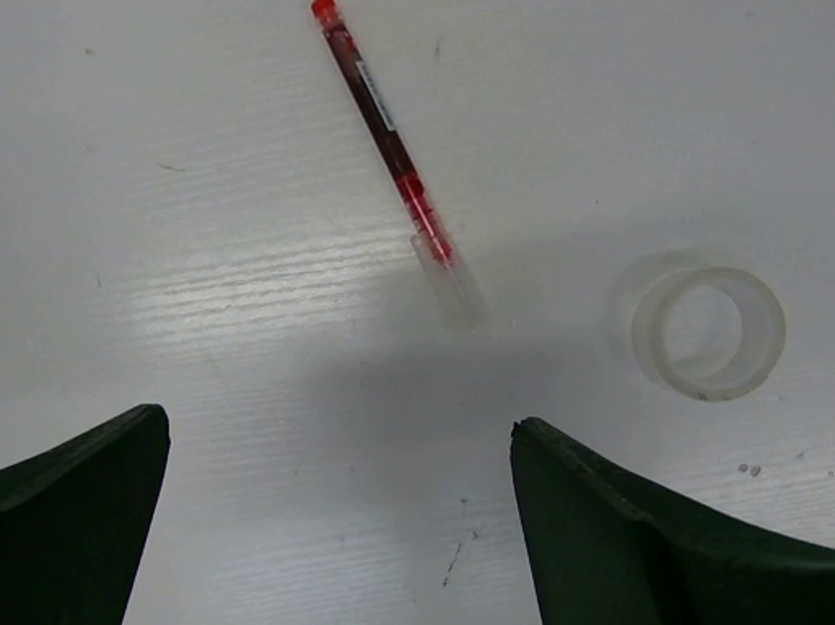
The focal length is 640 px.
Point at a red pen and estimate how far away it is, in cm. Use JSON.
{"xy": [435, 249], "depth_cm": 25.6}
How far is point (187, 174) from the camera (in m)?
0.260
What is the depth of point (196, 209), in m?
0.261
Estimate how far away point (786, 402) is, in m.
0.257
